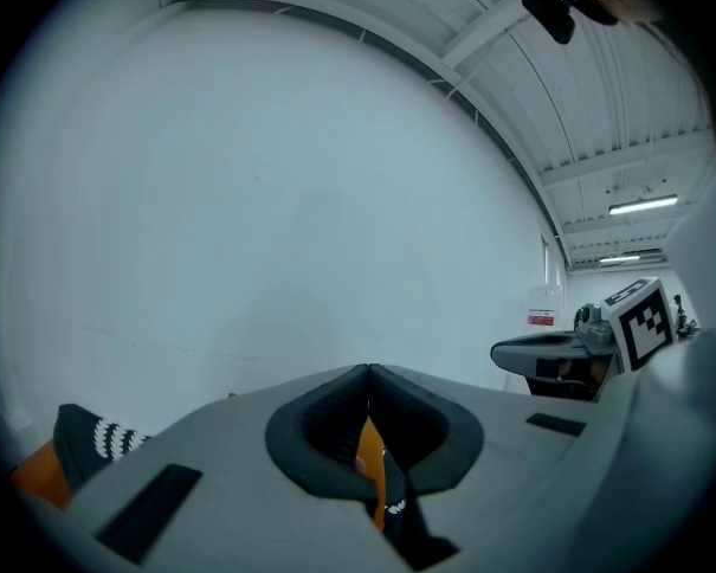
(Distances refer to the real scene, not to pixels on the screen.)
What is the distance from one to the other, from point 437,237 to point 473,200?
1.621 feet

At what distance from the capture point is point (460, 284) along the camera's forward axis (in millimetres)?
763

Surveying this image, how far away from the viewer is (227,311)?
387mm

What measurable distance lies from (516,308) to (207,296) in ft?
5.765

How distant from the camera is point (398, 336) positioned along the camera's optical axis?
596mm

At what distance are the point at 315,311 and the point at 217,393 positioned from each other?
13.56 inches

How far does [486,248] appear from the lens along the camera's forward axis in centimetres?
90.2

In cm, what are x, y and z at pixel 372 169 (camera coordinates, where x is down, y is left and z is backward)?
(-42.6, -4.9, -57.9)

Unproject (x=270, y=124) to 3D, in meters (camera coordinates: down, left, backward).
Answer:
(-0.519, 0.291, -0.424)

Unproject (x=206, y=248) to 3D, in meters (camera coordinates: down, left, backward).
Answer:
(-0.091, 0.377, -0.366)

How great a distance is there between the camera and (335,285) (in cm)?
50.7

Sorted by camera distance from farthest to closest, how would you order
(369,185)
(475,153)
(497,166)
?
(497,166) → (475,153) → (369,185)

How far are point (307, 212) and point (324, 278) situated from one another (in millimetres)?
197

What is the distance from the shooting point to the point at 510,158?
1418 millimetres

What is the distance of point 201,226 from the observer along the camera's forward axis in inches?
14.15

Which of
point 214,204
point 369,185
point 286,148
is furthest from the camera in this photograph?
point 369,185

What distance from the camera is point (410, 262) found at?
0.630 m

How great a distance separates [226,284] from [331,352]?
0.329 metres

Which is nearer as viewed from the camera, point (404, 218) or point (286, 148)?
point (286, 148)

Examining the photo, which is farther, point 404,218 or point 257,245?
point 404,218

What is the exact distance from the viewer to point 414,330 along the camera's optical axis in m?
0.630

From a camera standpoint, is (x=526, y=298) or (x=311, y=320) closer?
(x=311, y=320)

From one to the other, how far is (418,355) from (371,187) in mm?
639
